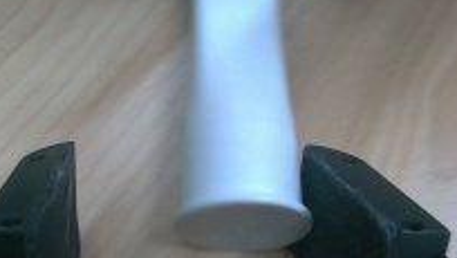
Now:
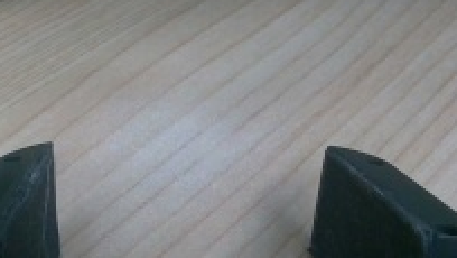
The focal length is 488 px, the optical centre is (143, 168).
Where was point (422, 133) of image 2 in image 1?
[155, 151]
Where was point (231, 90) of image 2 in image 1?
out of view
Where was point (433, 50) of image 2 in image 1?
[172, 55]
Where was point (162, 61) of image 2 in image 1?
out of view
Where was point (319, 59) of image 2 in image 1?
[55, 90]
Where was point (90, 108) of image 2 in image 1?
out of view
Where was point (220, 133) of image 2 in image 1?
out of view
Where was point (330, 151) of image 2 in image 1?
on the gripper
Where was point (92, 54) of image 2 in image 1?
out of view
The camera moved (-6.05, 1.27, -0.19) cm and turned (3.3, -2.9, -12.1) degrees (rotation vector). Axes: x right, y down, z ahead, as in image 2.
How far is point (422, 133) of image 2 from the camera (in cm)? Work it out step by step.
Same point in image 1: (155, 151)
Lens distortion: small
With the camera's turn undone = (155, 151) rotated by (-3.3, 2.9, 12.1) degrees = (180, 184)
Disparity in x = 180 - 422 = -242 px
Pixels from centre = 180 - 143 = 37 px
Depth = (focal length × move right - pixels from centre × move ahead) / disparity = (488 × (-6.05) - 37 × (-0.19)) / (-242) = (-2952.4 - (-7.03)) / (-242) = -2945.37 / (-242) = 12.2 cm
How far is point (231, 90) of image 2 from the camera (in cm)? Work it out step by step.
Same point in image 1: out of view, so can't triangulate
Depth ≈ 12.6 cm
